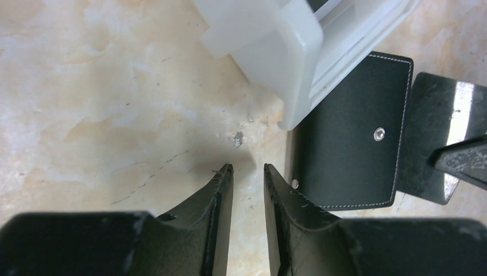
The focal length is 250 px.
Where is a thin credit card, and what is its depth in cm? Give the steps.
Location: (431, 132)
Edges: (428, 200), (456, 80)
Apparent size = sqrt((456 - 428)^2 + (200 - 80)^2) = 123 px
Actual size ≈ 8.6 cm
Distance from the camera = focal length * actual size / apparent size = 250 * 8.6 / 123 = 17.5 cm
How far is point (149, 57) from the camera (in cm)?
12.7
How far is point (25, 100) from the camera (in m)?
0.111
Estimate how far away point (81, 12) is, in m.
0.114
